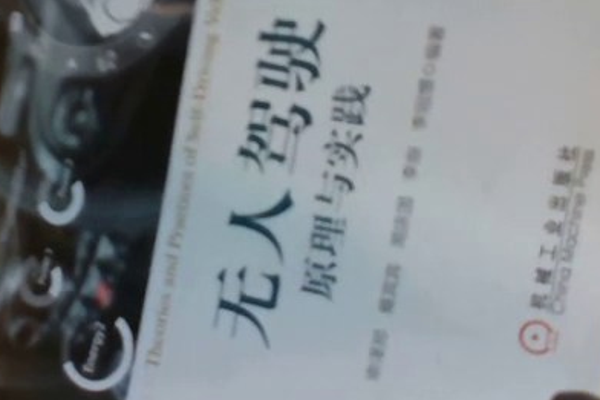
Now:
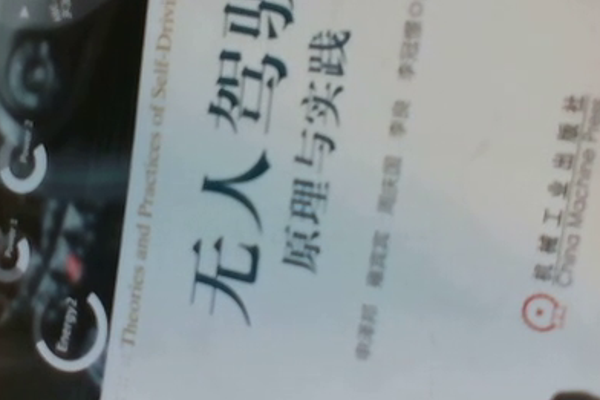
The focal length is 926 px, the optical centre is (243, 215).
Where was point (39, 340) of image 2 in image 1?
[66, 362]
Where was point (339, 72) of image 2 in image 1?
[359, 122]
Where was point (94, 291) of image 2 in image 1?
[122, 316]
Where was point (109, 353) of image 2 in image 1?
[133, 373]
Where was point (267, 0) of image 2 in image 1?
[296, 58]
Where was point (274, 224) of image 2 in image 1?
[295, 256]
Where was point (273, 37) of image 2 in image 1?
[300, 90]
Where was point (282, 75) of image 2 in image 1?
[307, 123]
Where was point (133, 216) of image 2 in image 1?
[163, 247]
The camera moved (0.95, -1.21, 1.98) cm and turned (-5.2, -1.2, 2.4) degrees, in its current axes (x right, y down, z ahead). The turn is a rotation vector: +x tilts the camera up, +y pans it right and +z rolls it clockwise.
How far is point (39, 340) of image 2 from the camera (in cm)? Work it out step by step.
In image 1: (66, 362)
Lens distortion: small
With the camera's turn undone = (66, 362) rotated by (5.2, 1.2, -2.4) degrees = (92, 283)
Disparity in y = 283 - 340 = -57 px
Pixels from centre = 283 - 215 = 68 px
Depth = (focal length × move down - pixels from centre × move ahead) / disparity = (926 × (-1.21) - 68 × 1.98) / (-57) = (-1120.46 - 134.64) / (-57) = -1255.1 / (-57) = 22.0 cm
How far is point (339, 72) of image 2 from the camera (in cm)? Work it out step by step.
In image 1: (359, 122)
Lens distortion: small
With the camera's turn undone = (359, 122) rotated by (5.2, 1.2, -2.4) degrees = (375, 30)
Disparity in y = 30 - 72 = -42 px
Pixels from centre = 30 - 215 = -185 px
Depth = (focal length × move down - pixels from centre × move ahead) / disparity = (926 × (-1.21) - (-185) × 1.98) / (-42) = (-1120.46 - (-366.3)) / (-42) = -754.16 / (-42) = 18.0 cm
